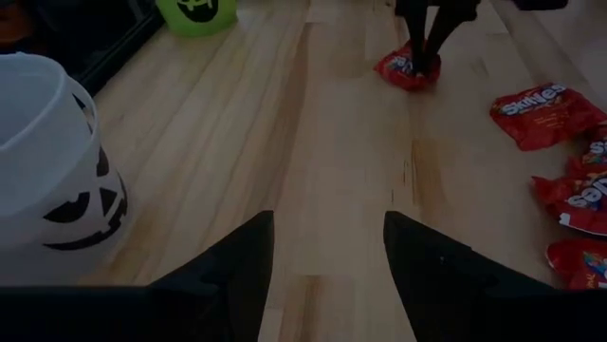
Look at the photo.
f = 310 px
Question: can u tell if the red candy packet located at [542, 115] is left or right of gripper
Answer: Right.

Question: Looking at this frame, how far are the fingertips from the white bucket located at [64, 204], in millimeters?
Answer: Around 179 mm.

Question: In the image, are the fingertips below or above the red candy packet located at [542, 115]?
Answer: Below.

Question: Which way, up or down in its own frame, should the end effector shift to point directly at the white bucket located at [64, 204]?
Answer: Down.

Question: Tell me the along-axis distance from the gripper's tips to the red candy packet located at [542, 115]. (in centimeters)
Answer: Around 18.1 cm.

